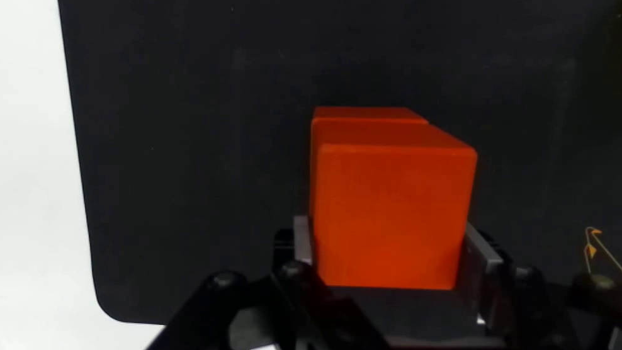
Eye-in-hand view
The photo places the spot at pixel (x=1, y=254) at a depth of thirty centimetres.
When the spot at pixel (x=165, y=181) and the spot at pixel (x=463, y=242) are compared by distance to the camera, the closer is the spot at pixel (x=463, y=242).
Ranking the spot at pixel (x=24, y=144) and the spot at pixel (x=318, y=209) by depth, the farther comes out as the spot at pixel (x=24, y=144).
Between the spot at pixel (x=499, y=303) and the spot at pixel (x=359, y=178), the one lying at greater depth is the spot at pixel (x=359, y=178).
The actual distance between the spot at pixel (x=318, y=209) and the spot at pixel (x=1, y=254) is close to twenty-six centimetres.
